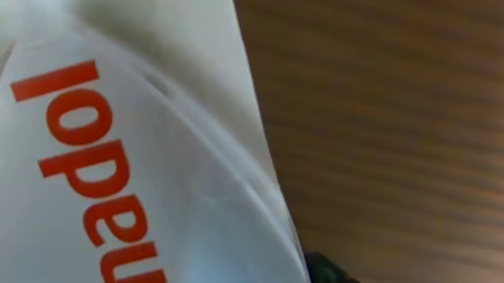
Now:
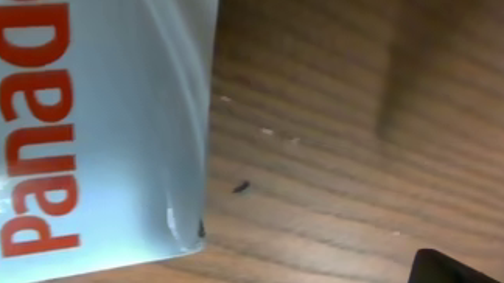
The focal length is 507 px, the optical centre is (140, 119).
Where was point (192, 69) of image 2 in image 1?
moved
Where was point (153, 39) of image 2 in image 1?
moved
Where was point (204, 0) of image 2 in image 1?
moved
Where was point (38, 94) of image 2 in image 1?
moved
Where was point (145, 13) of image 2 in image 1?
moved
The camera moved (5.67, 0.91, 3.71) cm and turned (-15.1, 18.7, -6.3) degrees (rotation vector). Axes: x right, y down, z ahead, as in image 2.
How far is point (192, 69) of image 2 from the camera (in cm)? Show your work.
In image 1: it moved, so can't triangulate
Estimated depth ≈ 7.5 cm
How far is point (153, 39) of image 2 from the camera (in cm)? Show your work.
In image 1: it moved, so can't triangulate
Estimated depth ≈ 7.0 cm
